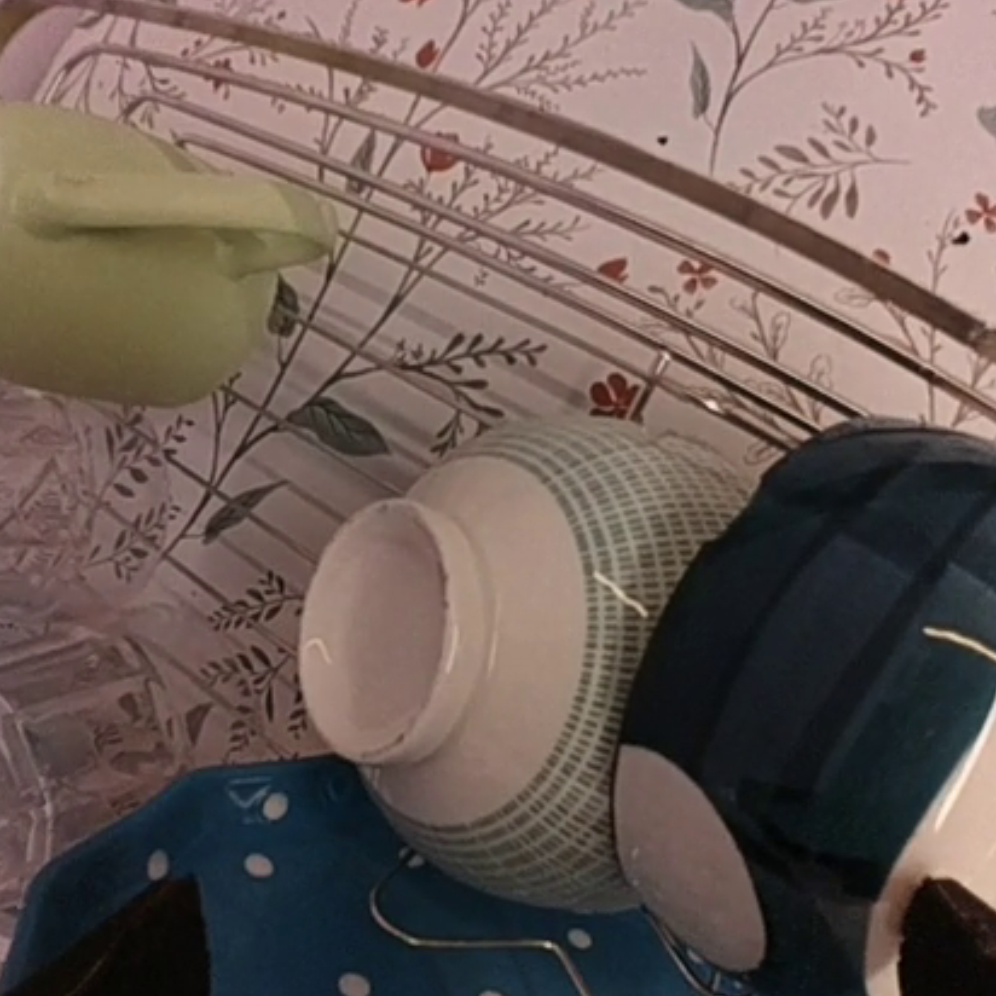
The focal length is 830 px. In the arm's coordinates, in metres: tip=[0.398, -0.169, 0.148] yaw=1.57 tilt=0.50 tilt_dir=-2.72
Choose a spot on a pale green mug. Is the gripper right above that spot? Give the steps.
Pale green mug: pixel (56, 250)
Where the gripper would land: (605, 829)
Error right in the picture ≈ -0.122 m
Error up in the picture ≈ 0.114 m
Picture right, in the arm's axes = (cos(yaw), sin(yaw)) = (cos(1.57), sin(1.57)) = (0.001, 1.000)
Picture up, in the arm's axes = (-sin(yaw), cos(yaw)) = (-1.000, 0.001)
Move = error right · picture right + error up · picture up = -0.122 · (0.001, 1.000) + 0.114 · (-1.000, 0.001) = (-0.114, -0.122) m
Goal = tip + move = (0.398, -0.169) + (-0.114, -0.122) = (0.284, -0.291) m
Length of the move = √((-0.114)² + (-0.122)²) = 0.167 m
Lined up (within 0.02 m)? 0.167 ≥ 0.02, so no
